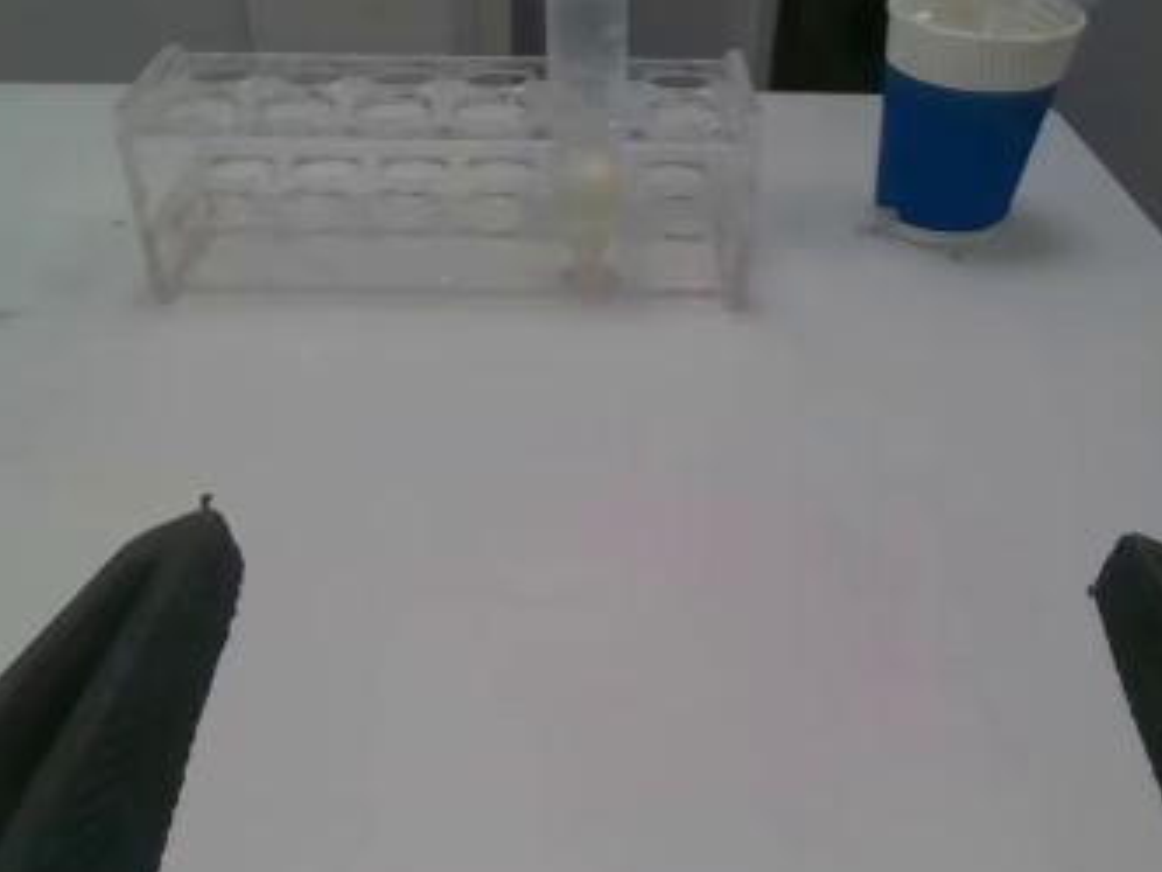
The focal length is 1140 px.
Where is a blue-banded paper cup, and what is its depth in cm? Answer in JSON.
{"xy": [981, 40], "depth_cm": 43.2}
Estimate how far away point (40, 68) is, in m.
1.30
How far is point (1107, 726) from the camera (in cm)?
29.3
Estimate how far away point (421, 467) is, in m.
0.37
